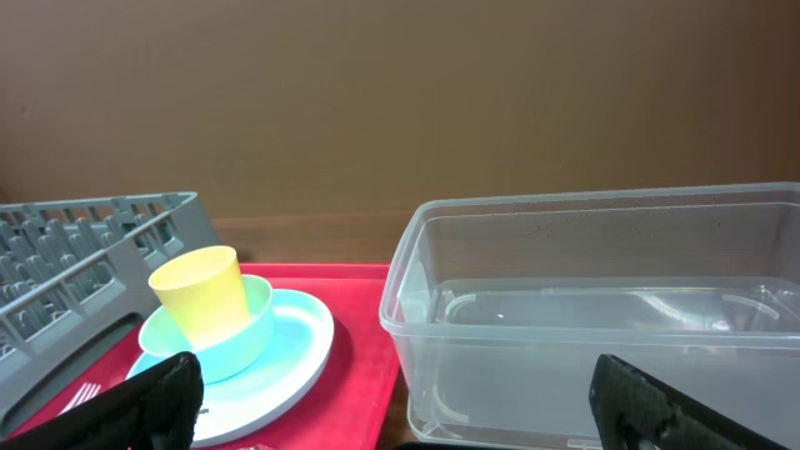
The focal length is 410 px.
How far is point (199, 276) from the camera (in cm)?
36.8
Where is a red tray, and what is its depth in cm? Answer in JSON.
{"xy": [334, 419], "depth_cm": 30.1}
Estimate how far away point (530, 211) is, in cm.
35.7
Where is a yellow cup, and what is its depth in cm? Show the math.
Position in the image: (195, 283)
Opposite edges: (169, 313), (240, 280)
Size in pixels = sqrt((240 - 169)^2 + (313 - 280)^2) = 78 px
Actual size: about 6.5 cm
Distance from the camera = focal length * actual size / size in pixels = 410 * 6.5 / 78 = 34.2 cm
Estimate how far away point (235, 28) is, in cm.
56.8
